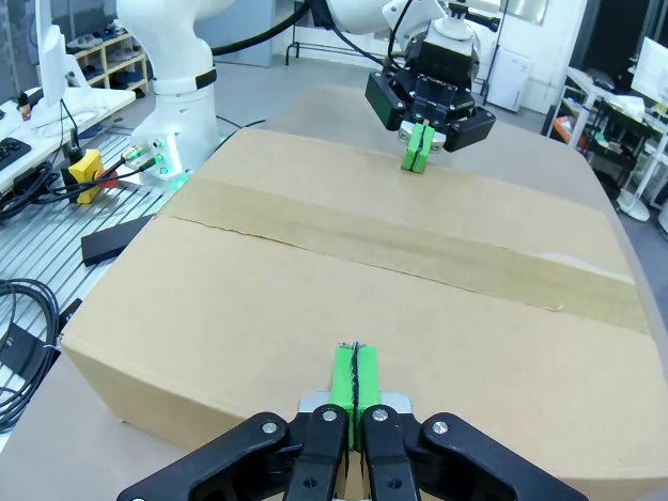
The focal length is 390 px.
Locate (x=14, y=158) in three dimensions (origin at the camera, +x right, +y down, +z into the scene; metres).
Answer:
(-0.695, -0.205, 0.622)

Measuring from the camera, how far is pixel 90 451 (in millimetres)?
209

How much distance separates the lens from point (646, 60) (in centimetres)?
176.5

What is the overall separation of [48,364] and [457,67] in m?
0.553

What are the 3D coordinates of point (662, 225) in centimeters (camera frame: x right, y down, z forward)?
(252.1, -21.0, 221.6)

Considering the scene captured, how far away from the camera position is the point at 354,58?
3.645 m

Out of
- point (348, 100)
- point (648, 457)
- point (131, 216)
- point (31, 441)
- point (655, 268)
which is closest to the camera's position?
point (648, 457)

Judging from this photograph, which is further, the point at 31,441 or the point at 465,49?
the point at 465,49

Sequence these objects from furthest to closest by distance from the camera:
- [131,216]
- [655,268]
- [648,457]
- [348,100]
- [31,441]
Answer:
[655,268], [348,100], [131,216], [31,441], [648,457]

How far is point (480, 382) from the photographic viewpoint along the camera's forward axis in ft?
0.538

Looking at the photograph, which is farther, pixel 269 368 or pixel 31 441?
pixel 31 441

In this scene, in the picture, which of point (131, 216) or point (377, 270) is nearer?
point (377, 270)

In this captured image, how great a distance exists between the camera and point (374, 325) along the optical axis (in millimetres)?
185

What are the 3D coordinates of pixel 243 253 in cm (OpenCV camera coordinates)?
(-5.0, 0.2, 21.1)

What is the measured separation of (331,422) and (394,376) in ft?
0.235

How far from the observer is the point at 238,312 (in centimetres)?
18.2

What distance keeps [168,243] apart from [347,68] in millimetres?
3914

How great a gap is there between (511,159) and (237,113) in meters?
2.407

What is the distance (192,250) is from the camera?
20.7 centimetres

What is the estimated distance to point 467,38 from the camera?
0.286 m

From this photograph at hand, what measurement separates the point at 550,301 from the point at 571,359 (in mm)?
43

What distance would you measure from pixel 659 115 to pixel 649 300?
3024 millimetres

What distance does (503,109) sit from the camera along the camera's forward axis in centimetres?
342.9
